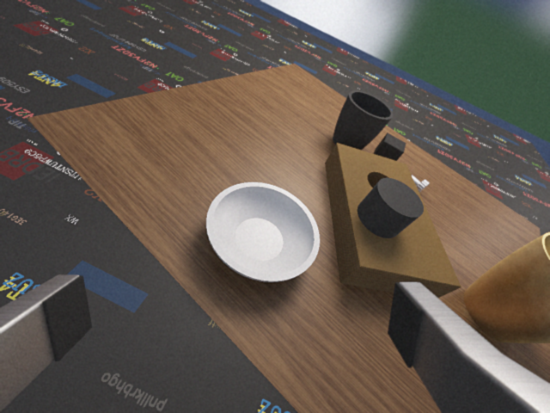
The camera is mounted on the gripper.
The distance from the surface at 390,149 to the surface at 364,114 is 68 mm.
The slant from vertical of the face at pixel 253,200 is 50°.
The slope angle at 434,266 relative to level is 0°.
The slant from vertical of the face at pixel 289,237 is 61°.
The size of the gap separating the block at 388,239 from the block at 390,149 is 29 mm.
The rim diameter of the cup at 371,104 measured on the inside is 53 mm.
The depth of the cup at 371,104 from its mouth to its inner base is 50 mm.
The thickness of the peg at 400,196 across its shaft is 41 mm.
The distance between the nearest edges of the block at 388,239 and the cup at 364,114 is 28 mm.
